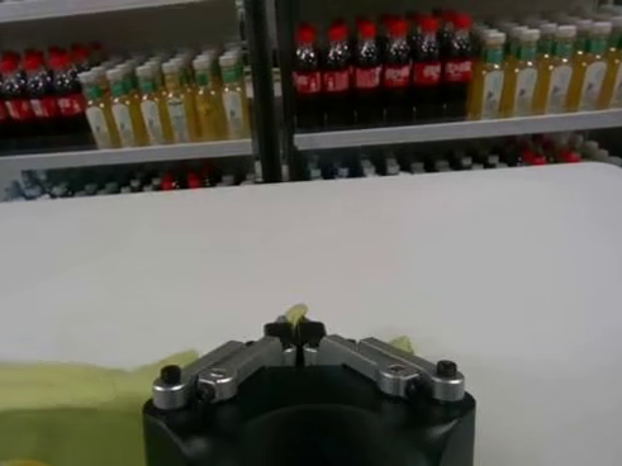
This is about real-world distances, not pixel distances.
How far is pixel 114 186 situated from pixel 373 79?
81.7 centimetres

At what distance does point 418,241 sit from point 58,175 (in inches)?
51.44

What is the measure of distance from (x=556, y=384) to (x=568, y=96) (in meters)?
0.974

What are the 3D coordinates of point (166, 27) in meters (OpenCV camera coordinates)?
(-0.433, -0.615, 1.231)

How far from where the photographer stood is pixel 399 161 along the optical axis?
49.21 inches

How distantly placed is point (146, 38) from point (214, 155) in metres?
0.498

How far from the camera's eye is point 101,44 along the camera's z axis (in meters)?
1.244

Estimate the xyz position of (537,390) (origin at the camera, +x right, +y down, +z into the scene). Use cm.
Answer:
(13.8, 9.7, 26.4)

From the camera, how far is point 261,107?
93.8 cm

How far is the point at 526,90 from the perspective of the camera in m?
1.015

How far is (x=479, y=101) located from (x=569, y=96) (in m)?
0.205

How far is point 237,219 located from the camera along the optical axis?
0.493 meters

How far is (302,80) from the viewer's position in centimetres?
100.1

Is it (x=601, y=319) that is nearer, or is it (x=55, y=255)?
(x=601, y=319)

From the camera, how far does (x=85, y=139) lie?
1.082 metres

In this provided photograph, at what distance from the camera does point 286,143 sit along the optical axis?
0.993m

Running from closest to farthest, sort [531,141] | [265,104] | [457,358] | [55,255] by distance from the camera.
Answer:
[457,358] < [55,255] < [265,104] < [531,141]

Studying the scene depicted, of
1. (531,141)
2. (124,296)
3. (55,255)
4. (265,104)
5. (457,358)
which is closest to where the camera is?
(457,358)

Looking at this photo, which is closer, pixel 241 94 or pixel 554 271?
pixel 554 271

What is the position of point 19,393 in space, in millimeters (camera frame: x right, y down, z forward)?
(-193, 106, 262)

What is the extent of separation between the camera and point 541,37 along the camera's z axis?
980 mm

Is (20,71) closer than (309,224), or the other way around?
(309,224)

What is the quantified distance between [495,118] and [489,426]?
3.105ft
